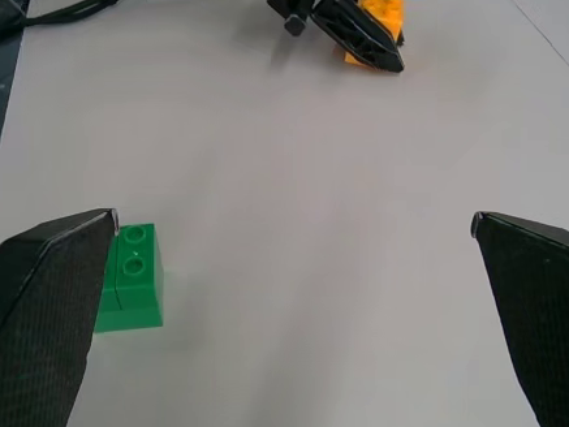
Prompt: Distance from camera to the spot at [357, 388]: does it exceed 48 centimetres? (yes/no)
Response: no

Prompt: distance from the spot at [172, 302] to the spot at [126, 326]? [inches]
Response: 1.1 inches

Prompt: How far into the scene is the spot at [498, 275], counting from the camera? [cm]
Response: 9.5 centimetres

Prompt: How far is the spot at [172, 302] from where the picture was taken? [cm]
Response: 23.9 centimetres

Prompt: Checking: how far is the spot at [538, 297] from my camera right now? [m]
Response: 0.081 metres

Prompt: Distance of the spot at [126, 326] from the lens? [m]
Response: 0.218 metres

